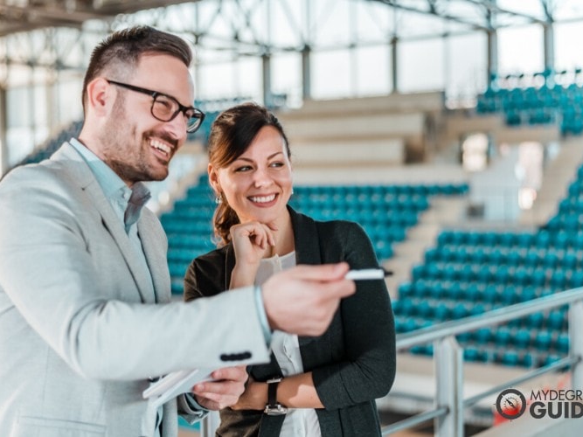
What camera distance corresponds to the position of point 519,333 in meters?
9.67

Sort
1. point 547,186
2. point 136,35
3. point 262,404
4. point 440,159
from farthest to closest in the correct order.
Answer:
point 440,159
point 547,186
point 262,404
point 136,35

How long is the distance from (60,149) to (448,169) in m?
14.6

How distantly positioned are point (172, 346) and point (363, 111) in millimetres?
17963

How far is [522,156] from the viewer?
53.5 ft

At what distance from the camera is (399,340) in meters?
2.43

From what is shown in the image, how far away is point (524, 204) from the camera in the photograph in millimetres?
14092

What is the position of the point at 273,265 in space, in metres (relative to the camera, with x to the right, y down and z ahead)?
(-0.04, 0.10, 1.75)

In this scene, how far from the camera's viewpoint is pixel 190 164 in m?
20.0

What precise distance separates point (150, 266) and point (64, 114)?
2752 cm

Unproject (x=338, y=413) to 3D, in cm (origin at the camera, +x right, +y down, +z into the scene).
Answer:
(10, 42, 168)

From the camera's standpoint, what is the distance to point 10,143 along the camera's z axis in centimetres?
2770

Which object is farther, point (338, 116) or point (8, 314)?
point (338, 116)

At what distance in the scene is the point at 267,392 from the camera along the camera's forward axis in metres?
1.66

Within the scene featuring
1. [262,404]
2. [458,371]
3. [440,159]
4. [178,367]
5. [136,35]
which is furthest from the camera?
[440,159]

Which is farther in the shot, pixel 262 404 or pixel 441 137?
pixel 441 137

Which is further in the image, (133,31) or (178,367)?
(133,31)

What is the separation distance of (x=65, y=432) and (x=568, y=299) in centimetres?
295

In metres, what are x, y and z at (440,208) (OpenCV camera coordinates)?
(2.67, -0.18, 14.19)

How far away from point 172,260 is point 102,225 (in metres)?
13.9

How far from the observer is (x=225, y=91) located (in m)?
23.9

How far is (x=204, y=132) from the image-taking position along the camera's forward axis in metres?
21.6

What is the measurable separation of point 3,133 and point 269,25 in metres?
11.2
